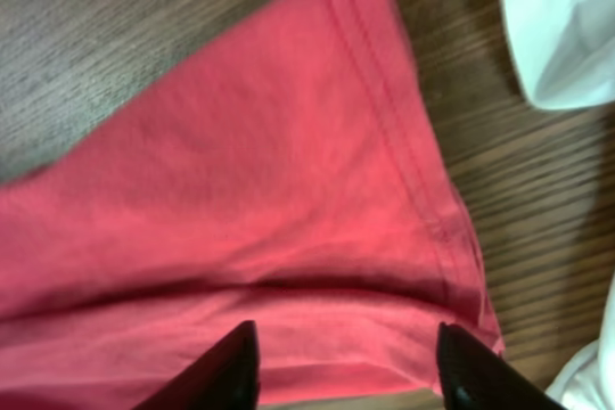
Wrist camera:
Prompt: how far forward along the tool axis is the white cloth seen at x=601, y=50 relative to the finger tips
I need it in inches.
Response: 1.8in

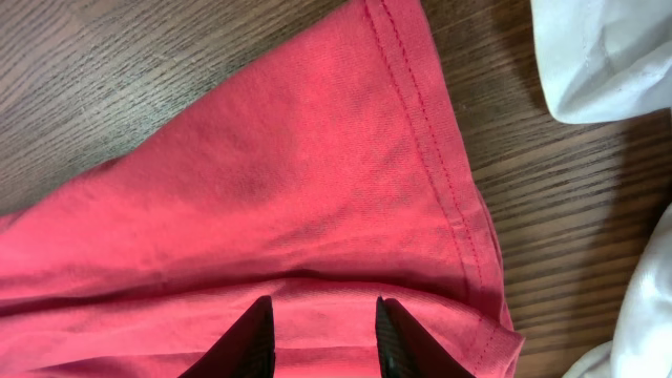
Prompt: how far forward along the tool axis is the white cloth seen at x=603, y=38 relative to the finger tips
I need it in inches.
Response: 1.9in

